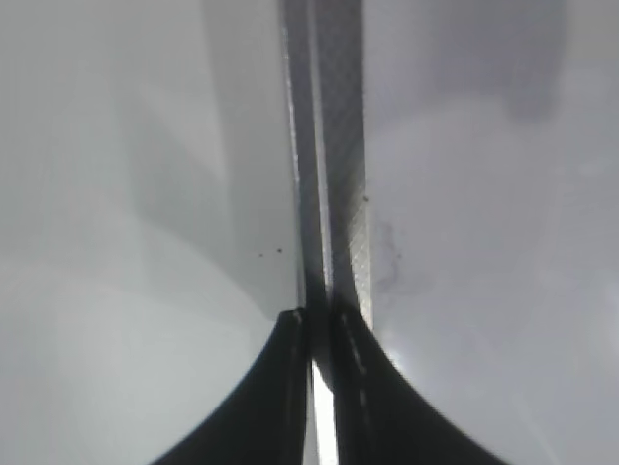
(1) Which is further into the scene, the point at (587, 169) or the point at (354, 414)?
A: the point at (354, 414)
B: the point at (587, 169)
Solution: B
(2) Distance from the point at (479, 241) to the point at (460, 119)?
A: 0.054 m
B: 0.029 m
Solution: B
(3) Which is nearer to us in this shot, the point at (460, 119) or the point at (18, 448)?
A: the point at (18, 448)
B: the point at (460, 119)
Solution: B
